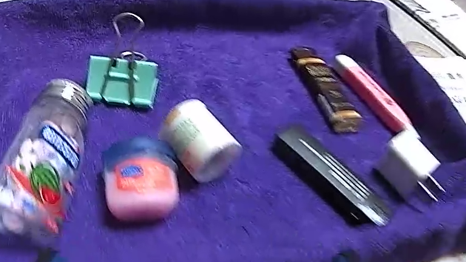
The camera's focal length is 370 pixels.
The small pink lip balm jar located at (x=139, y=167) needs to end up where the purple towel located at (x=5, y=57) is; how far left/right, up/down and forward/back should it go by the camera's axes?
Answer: left by 4 inches, up by 3 inches and forward by 2 inches
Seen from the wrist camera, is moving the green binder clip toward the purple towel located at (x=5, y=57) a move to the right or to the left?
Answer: left
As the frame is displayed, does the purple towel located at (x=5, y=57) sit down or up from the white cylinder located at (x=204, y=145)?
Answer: up
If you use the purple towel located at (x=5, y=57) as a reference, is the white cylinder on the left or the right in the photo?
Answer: right
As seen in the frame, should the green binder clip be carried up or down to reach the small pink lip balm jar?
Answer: down
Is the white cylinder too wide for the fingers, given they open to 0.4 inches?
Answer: yes
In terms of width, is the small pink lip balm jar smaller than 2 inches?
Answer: yes
